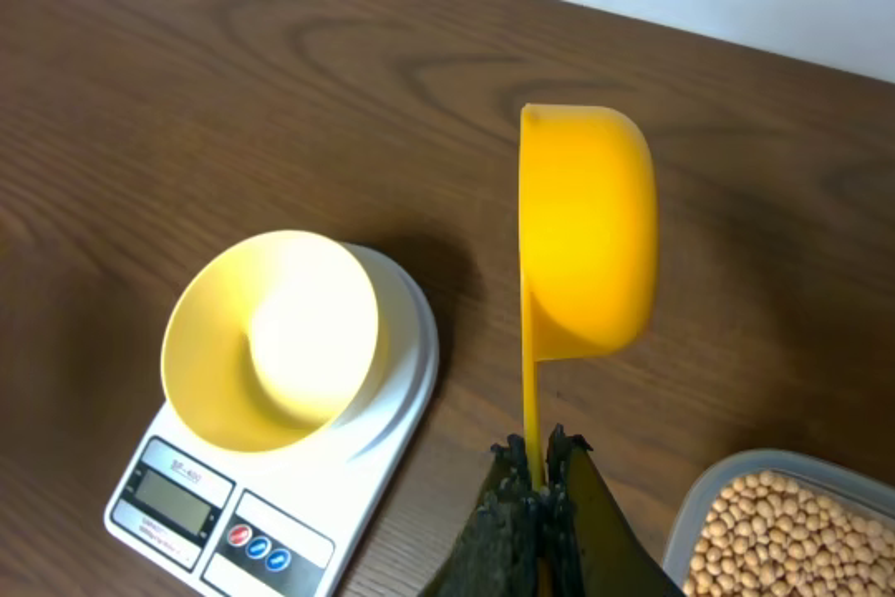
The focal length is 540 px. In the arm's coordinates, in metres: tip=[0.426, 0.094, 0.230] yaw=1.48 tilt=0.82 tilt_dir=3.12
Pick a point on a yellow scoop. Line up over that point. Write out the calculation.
Yellow scoop: pixel (587, 189)
Where the gripper would land: (558, 510)
Gap right in the image ≈ 0.013 m
Gap up in the image ≈ 0.056 m
Image right, in the arm's axes = (cos(yaw), sin(yaw)) = (cos(1.48), sin(1.48)) = (0.091, 0.996)
Image up, in the arm's axes = (-sin(yaw), cos(yaw)) = (-0.996, 0.091)
Move = gap right · image right + gap up · image up = 0.013 · (0.091, 0.996) + 0.056 · (-0.996, 0.091) = (-0.055, 0.018) m
New position = tip + move = (0.426, 0.094) + (-0.055, 0.018) = (0.371, 0.112) m
Distance to move = √((-0.055)² + 0.018²) = 0.058 m
Lined up to begin with (within 0.02 m)? 0.058 ≥ 0.02, so no
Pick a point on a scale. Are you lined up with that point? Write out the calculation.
Scale: pixel (249, 521)
Where the gripper would land: (558, 510)
Gap right in the image ≈ -0.177 m
Gap up in the image ≈ -0.007 m
Image right, in the arm's axes = (cos(yaw), sin(yaw)) = (cos(1.48), sin(1.48)) = (0.091, 0.996)
Image up, in the arm's axes = (-sin(yaw), cos(yaw)) = (-0.996, 0.091)
Move = gap right · image right + gap up · image up = -0.177 · (0.091, 0.996) + (-0.007) · (-0.996, 0.091) = (-0.009, -0.177) m
New position = tip + move = (0.426, 0.094) + (-0.009, -0.177) = (0.417, -0.083) m
Distance to move = √((-0.009)² + (-0.177)²) = 0.177 m
Lined up (within 0.02 m)? 0.177 ≥ 0.02, so no
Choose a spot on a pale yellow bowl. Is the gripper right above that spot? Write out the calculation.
Pale yellow bowl: pixel (274, 355)
Where the gripper would land: (558, 510)
Gap right in the image ≈ -0.165 m
Gap up in the image ≈ 0.084 m
Image right, in the arm's axes = (cos(yaw), sin(yaw)) = (cos(1.48), sin(1.48)) = (0.091, 0.996)
Image up, in the arm's axes = (-sin(yaw), cos(yaw)) = (-0.996, 0.091)
Move = gap right · image right + gap up · image up = -0.165 · (0.091, 0.996) + 0.084 · (-0.996, 0.091) = (-0.099, -0.157) m
New position = tip + move = (0.426, 0.094) + (-0.099, -0.157) = (0.327, -0.063) m
Distance to move = √((-0.099)² + (-0.157)²) = 0.186 m
Lined up (within 0.02 m)? 0.186 ≥ 0.02, so no
